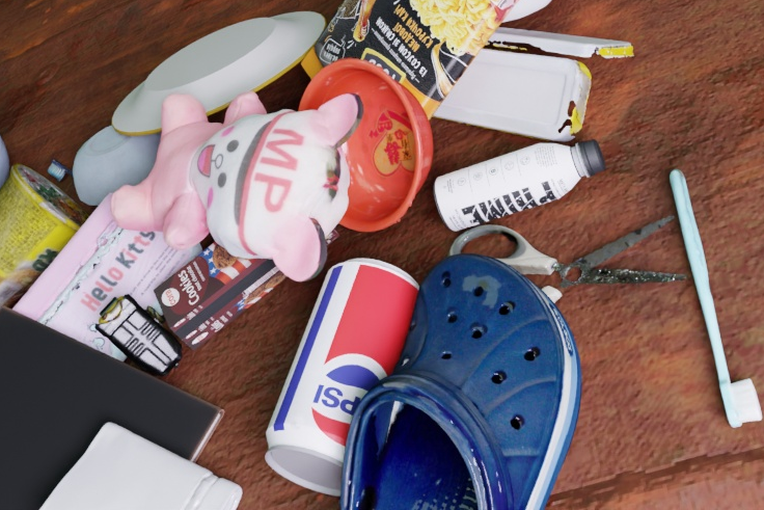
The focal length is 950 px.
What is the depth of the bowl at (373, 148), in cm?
72.1
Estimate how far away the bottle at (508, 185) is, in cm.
65.8
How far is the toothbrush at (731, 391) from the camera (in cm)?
55.2
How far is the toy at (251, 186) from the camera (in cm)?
71.5
